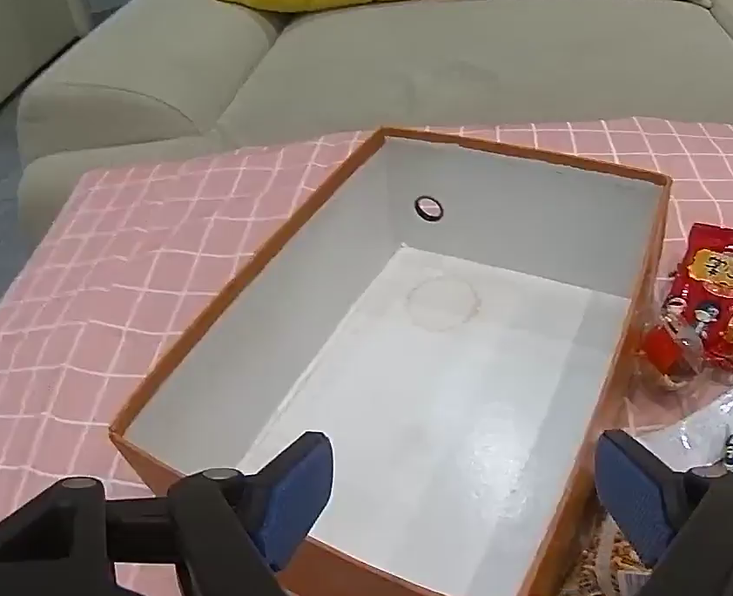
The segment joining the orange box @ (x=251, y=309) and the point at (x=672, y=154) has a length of 45.0 cm.
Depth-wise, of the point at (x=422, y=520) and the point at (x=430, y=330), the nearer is the point at (x=422, y=520).
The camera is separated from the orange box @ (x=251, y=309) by 38.5 cm.
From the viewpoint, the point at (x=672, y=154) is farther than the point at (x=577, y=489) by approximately 33.7 cm.
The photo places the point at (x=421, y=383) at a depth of 43.4 cm.
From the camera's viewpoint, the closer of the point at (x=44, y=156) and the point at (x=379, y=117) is the point at (x=379, y=117).
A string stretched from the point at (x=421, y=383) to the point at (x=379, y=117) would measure 40.0 cm.
